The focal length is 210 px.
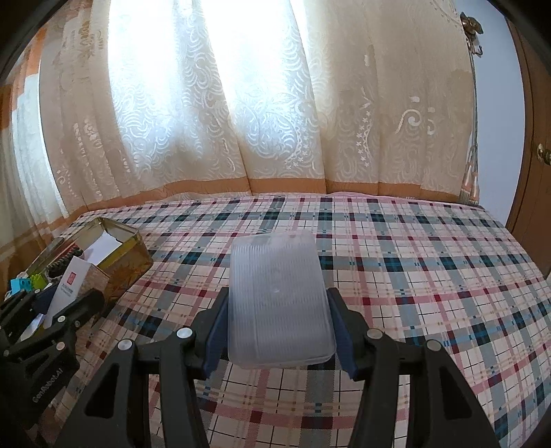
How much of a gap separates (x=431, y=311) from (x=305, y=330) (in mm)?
152

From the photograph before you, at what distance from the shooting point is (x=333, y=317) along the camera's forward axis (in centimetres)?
9.4

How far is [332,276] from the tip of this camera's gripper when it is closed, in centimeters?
10.0

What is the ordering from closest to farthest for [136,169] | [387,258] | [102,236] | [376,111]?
[387,258]
[376,111]
[102,236]
[136,169]

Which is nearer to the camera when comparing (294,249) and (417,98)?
(294,249)

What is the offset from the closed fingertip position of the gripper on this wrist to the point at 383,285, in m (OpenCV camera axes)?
(0.106, 0.013, 0.065)

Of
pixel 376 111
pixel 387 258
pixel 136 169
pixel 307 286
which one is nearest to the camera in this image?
pixel 307 286

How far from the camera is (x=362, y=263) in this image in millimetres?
223

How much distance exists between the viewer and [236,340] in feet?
0.307

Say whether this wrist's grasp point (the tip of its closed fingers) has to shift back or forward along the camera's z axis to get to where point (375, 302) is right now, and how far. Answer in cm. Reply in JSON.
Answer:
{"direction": "forward", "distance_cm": 4.9}

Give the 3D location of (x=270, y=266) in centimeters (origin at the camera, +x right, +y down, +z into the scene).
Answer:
(-0.4, 1.6, 11.8)

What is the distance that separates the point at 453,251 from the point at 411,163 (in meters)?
0.180

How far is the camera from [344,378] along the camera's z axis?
124 mm

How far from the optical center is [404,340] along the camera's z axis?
13.9 cm

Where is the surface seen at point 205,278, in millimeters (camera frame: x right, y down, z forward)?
(-81, 47, 226)

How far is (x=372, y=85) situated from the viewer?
0.807 ft

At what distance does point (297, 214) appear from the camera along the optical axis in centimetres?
32.8

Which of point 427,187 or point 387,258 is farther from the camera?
point 427,187

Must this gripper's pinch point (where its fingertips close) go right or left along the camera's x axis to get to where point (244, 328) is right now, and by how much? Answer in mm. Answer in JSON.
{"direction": "left", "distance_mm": 18}

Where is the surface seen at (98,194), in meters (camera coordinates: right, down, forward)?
(-0.545, -0.130, 0.459)

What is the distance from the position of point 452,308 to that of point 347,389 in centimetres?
13.7

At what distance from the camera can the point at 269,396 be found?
11.9 cm

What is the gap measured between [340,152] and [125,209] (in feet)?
1.712

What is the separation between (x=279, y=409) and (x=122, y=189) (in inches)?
22.73

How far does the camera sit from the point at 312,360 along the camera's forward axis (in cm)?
8.7

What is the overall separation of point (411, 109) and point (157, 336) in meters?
0.462
